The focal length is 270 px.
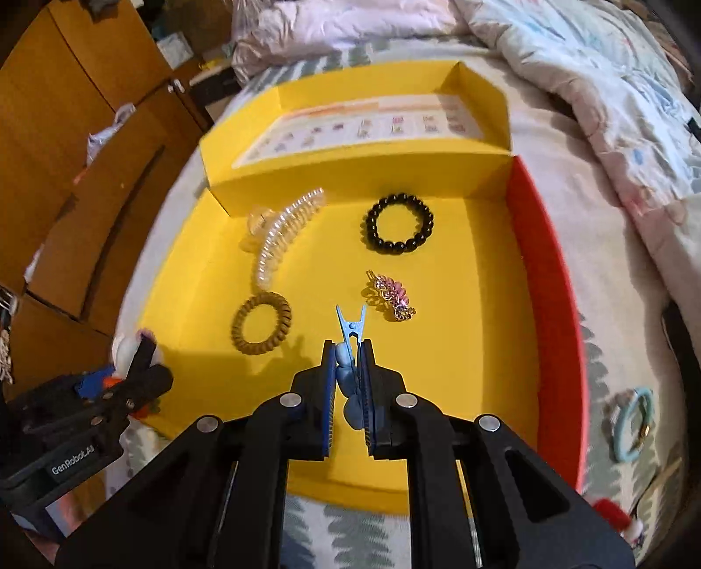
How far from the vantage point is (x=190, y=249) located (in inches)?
10.13

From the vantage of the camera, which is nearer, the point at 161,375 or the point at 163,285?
the point at 161,375

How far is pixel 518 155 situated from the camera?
0.180 m

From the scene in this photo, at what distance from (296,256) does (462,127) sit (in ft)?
0.698

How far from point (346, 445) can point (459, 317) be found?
0.381 ft

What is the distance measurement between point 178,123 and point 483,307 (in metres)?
1.580

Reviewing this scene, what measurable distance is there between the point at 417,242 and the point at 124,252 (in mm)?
1020

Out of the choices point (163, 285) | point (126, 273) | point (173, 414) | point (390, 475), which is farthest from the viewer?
point (126, 273)

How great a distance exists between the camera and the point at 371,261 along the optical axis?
22.1 centimetres

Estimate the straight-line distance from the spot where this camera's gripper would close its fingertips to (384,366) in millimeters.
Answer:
56

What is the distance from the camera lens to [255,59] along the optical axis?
0.592 m

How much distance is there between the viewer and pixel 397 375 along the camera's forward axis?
0.094 metres

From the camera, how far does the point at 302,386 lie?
0.291ft

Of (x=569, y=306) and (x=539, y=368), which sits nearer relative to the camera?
(x=569, y=306)

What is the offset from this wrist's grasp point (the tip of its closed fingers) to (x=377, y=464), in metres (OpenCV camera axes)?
(0.019, 0.079, 0.014)

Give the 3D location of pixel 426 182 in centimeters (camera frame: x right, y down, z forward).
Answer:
(7.4, -9.1, 23.1)

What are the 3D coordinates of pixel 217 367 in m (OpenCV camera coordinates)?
(-0.111, 0.074, 0.209)

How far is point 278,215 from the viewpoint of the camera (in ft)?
0.764

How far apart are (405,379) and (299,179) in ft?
0.672

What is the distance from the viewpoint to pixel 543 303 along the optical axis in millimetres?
147

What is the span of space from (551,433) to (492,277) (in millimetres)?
123

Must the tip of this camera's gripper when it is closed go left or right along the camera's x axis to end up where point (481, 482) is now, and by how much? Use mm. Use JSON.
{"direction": "right", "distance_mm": 35}

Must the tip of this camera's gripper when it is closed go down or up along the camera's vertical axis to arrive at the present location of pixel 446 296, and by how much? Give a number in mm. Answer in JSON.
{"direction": "up", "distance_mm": 25}

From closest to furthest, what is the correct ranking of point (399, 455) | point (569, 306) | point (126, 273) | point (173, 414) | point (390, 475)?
1. point (399, 455)
2. point (569, 306)
3. point (390, 475)
4. point (173, 414)
5. point (126, 273)

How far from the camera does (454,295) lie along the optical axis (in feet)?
0.615

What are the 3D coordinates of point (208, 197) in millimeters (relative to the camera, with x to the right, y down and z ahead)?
(-160, -98, 276)

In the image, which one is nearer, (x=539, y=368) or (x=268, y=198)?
(x=539, y=368)
